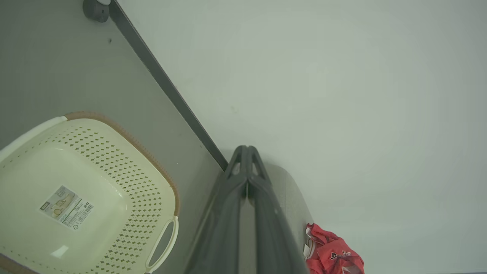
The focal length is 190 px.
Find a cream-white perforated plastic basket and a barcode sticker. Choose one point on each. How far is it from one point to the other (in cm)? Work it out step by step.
Cream-white perforated plastic basket: at (90, 201), depth ≈ 40.8 cm
Barcode sticker: at (66, 207), depth ≈ 36.6 cm
Gap in the image plane ≈ 1.8 cm
Depth gap = 40.8 − 36.6 = 4.2 cm
Distance = √(gap in the image plane² + depth gap²) = √(1.8² + 4.2²) = 4.6 cm
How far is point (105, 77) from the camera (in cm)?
49.8
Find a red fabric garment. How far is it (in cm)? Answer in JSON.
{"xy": [333, 259], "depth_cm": 55.5}
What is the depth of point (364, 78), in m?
0.54
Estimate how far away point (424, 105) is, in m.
0.55
